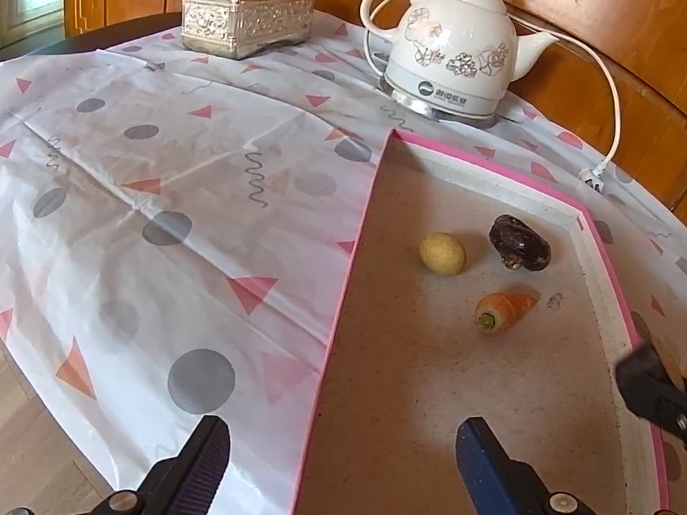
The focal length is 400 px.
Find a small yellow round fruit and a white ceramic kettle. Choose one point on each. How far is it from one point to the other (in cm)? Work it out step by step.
Small yellow round fruit: pixel (442, 252), depth: about 21.6 cm
White ceramic kettle: pixel (457, 49), depth: about 33.4 cm
Gap across the image: about 25.3 cm
Depth gap = 33.4 - 21.6 = 11.8 cm
Distance = sqrt(gap across the image^2 + depth gap^2) = sqrt(25.3^2 + 11.8^2) = 27.9 cm
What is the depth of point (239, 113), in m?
0.316
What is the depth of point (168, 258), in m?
0.199
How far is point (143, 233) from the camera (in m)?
0.206
